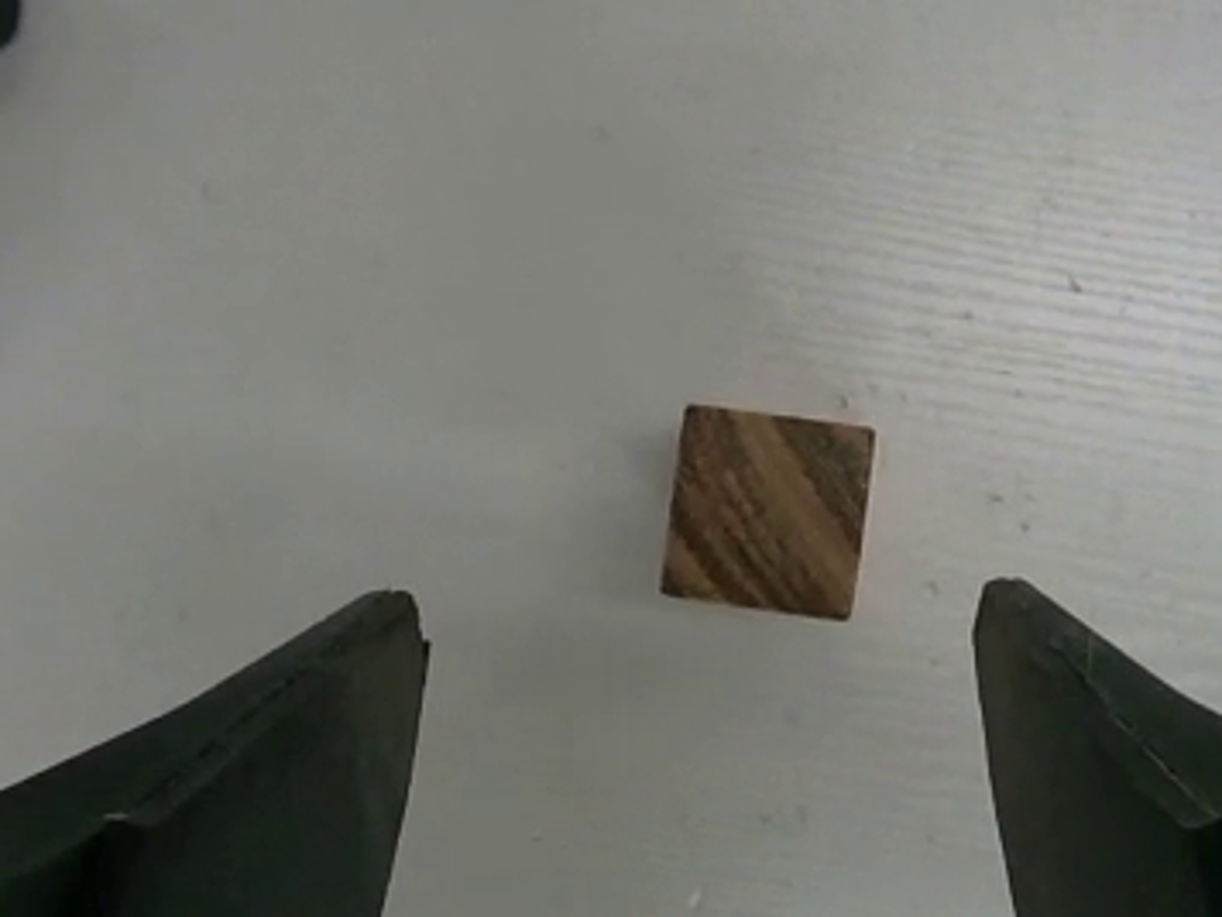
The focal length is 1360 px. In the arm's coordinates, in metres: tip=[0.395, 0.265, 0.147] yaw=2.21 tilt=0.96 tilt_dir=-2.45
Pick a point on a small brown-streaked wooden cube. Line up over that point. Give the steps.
Small brown-streaked wooden cube: at (774, 489)
Where the gripper would land: (738, 597)
Gap right in the picture ≈ 0.006 m
Gap up in the picture ≈ 0.016 m
Picture right, in the arm's axes = (cos(yaw), sin(yaw)) = (cos(2.21), sin(2.21)) = (-0.597, 0.803)
Picture up, in the arm's axes = (-sin(yaw), cos(yaw)) = (-0.803, -0.597)
Move = gap right × picture right + gap up × picture up = 0.006 × (-0.597, 0.803) + 0.016 × (-0.803, -0.597) = (-0.016, -0.005) m
Target = tip + move = (0.395, 0.265) + (-0.016, -0.005) = (0.379, 0.260) m
Distance to move = √((-0.016)² + (-0.005)²) = 0.017 m
Lined up already (within 0.02 m)? 0.017 < 0.02, so yes
